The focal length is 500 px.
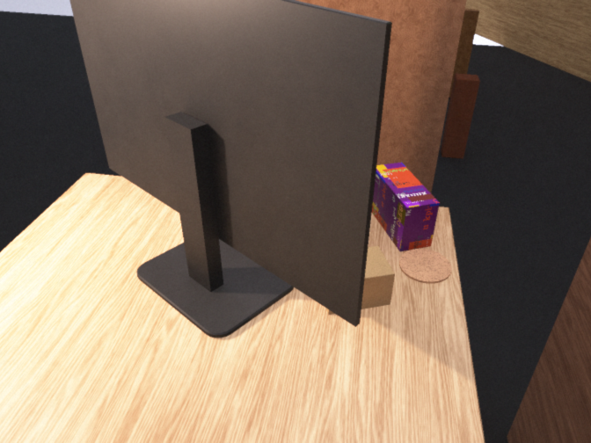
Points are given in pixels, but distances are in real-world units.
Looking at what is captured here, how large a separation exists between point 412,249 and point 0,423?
0.646m

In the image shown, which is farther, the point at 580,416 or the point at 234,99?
the point at 580,416

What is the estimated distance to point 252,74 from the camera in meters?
0.539

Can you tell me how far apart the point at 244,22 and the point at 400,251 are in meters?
0.503

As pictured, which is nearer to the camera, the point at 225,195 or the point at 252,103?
the point at 252,103

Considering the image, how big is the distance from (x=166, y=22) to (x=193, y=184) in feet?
0.661

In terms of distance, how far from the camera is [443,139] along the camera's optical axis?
9.216 feet

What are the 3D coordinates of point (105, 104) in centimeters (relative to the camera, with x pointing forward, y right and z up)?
(81.9, -30.3, 18.8)

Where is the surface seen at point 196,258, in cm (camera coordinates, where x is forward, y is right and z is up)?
(76.1, -14.9, -5.7)

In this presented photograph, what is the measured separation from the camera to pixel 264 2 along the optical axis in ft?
1.587

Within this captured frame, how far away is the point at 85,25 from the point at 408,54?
73.0cm

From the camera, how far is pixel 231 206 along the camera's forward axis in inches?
26.80

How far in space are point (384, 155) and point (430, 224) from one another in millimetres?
520

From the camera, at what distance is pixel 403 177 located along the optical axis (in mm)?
902

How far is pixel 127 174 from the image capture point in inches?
34.47

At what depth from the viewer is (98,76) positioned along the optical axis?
797 mm

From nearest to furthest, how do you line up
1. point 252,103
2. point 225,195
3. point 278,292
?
point 252,103 → point 225,195 → point 278,292

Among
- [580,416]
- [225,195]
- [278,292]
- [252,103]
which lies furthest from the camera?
[580,416]

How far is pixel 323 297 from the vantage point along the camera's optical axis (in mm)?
618

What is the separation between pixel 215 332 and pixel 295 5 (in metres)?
0.447

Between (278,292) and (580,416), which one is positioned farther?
(580,416)

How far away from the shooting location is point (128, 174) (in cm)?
87.1

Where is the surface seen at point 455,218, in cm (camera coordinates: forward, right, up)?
(230.3, 75.1, 1.4)
